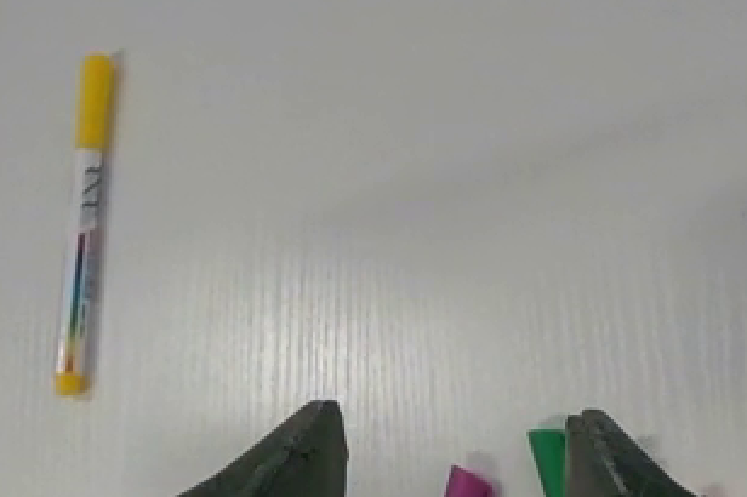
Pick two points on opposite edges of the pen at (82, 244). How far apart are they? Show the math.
Physical size ≈ 14.3 cm
Edges: (70, 394), (99, 54)
Apparent size = √((99 - 70)² + (394 - 54)²) = 341 px
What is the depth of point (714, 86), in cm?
30.3
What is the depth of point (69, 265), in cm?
37.6
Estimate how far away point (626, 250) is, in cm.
30.0
